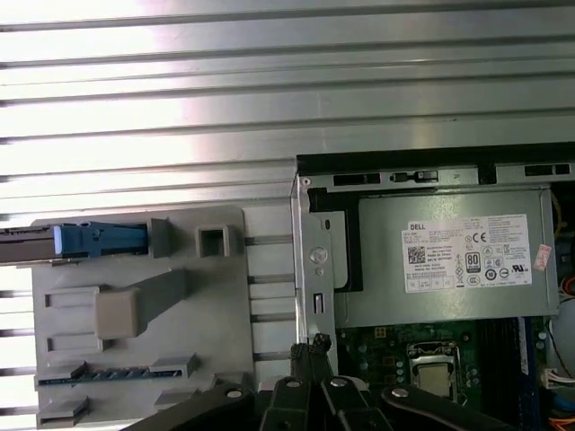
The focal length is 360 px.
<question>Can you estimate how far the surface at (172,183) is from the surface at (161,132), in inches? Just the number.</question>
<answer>2.2</answer>
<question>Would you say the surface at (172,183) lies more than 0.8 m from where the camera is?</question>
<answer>no</answer>
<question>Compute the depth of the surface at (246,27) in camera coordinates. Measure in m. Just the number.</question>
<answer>0.371</answer>
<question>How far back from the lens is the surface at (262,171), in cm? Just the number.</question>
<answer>36.9</answer>
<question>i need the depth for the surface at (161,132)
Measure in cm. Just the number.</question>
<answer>36.9</answer>
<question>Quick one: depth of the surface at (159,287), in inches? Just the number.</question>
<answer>11.2</answer>
